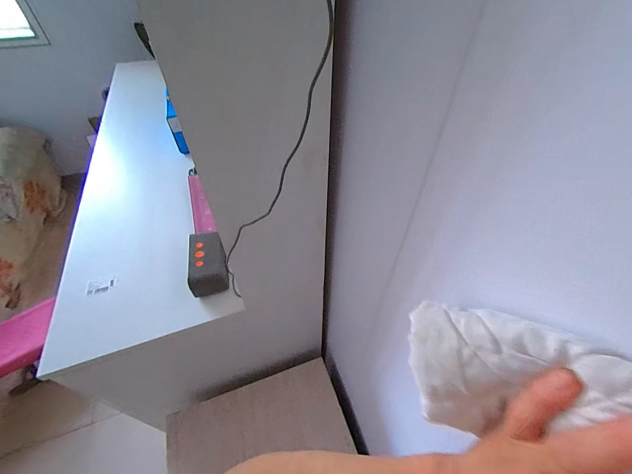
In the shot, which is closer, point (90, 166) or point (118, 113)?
point (90, 166)

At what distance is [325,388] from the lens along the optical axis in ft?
2.575

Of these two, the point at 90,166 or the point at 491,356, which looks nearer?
the point at 491,356

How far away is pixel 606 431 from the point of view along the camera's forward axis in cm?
12.0

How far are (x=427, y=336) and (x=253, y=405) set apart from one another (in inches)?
26.13

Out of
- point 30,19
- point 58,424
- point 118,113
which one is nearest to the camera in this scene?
point 118,113

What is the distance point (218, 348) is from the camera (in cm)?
76.6

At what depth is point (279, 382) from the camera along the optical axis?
0.765 metres

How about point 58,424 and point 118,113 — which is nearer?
point 118,113

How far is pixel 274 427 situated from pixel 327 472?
0.569 metres

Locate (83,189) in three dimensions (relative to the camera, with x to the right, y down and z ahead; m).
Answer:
(-0.634, -0.130, 0.808)

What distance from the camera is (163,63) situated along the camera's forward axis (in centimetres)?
25.0

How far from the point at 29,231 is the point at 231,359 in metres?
1.638

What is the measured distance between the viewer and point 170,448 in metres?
0.680

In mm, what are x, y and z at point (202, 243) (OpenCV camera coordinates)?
(-233, 14, 608)

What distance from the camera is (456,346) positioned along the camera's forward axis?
181 millimetres

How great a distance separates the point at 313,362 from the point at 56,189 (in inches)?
81.89

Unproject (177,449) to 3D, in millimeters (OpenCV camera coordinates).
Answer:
(-315, 488, 677)

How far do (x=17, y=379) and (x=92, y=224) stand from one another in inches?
38.28

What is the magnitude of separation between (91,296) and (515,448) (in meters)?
0.721

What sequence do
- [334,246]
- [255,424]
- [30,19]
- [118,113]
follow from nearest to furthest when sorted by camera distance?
[334,246] < [255,424] < [118,113] < [30,19]

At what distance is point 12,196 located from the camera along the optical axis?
165.1 centimetres

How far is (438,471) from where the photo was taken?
0.197m
